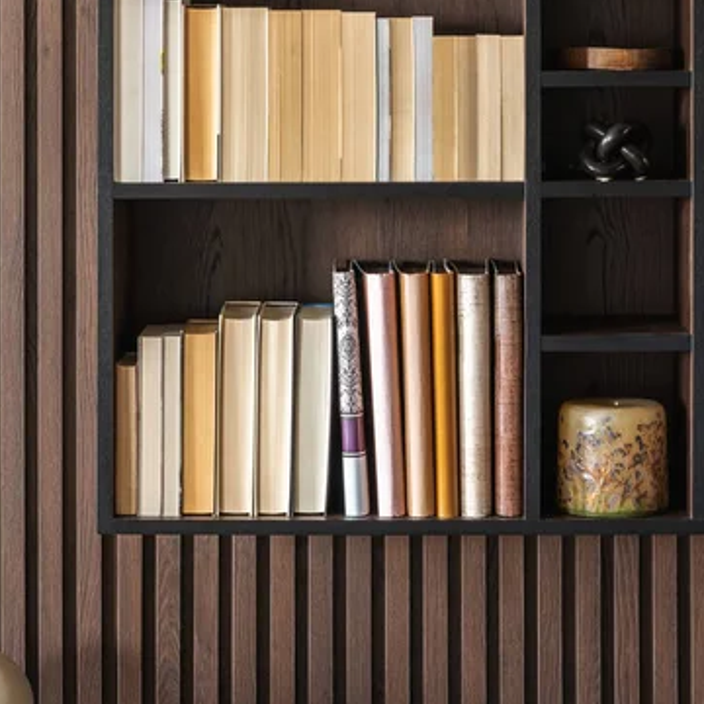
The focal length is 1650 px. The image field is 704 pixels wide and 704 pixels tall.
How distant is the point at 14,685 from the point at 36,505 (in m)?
0.28

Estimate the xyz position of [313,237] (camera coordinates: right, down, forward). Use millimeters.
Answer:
(-55, -166, 2398)

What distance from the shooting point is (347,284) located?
222 cm

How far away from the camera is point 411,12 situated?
2.36 m

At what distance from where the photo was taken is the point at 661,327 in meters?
2.24

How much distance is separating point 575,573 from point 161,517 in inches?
23.4

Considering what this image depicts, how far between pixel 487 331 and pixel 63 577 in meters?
0.71

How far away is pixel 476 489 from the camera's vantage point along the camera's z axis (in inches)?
87.4

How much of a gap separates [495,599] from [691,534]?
0.31 meters

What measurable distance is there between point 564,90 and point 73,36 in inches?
27.4

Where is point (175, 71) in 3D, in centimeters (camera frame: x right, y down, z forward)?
(-23, -37, 220)

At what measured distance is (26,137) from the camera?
2.33 metres

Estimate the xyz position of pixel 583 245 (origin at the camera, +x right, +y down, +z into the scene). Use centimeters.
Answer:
(34, -15, 237)

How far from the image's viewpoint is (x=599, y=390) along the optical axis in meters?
2.39

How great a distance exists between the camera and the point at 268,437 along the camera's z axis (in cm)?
225

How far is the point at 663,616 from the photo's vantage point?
235 centimetres

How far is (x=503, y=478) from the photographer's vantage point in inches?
87.4

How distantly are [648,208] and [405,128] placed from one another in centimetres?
40
